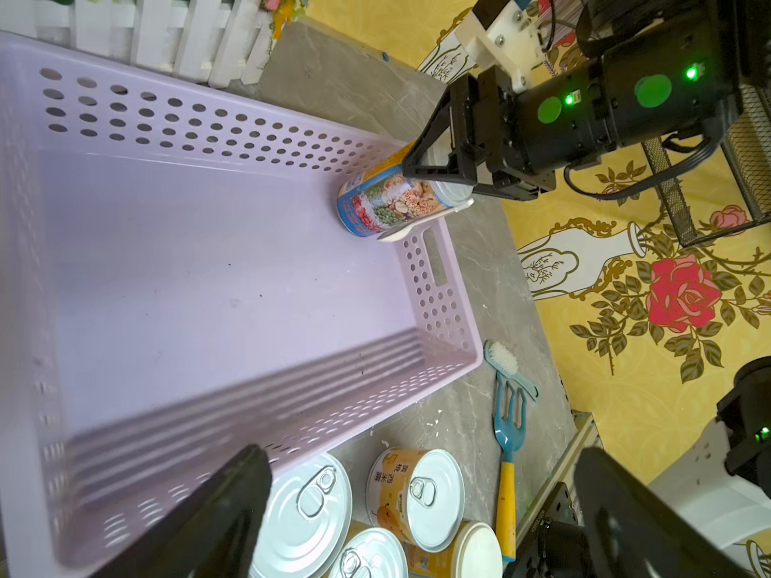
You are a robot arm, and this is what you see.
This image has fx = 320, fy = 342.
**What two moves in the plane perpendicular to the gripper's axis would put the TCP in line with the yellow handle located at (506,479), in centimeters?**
right by 12.3 centimeters, down by 33.8 centimeters

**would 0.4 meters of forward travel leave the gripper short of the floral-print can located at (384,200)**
no

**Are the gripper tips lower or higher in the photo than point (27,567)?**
higher

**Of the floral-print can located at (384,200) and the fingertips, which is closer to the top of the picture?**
the floral-print can located at (384,200)

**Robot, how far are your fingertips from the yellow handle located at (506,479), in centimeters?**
around 42.0 centimeters

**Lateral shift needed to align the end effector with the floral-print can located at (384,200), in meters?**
left by 0.032 meters

